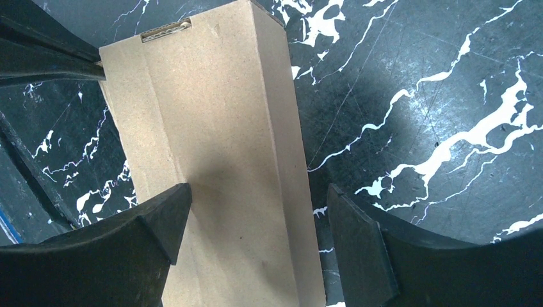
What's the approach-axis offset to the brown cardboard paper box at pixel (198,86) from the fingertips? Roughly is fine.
Estimated 3 cm.
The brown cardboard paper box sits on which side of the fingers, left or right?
Left, as far as I can tell.
